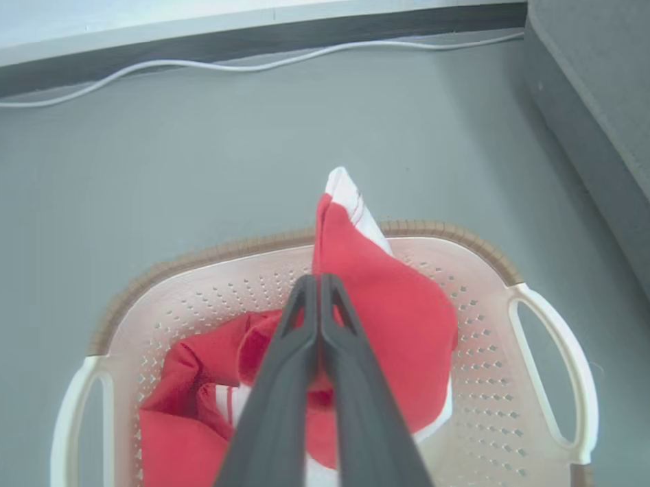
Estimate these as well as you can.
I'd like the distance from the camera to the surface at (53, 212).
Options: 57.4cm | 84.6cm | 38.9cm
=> 38.9cm
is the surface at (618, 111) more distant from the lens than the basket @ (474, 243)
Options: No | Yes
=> Yes
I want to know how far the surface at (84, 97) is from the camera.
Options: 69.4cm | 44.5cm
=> 44.5cm
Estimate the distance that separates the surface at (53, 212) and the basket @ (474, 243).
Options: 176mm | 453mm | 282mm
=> 453mm
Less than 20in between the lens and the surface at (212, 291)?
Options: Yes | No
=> Yes
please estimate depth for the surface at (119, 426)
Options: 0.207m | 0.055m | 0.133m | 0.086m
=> 0.207m
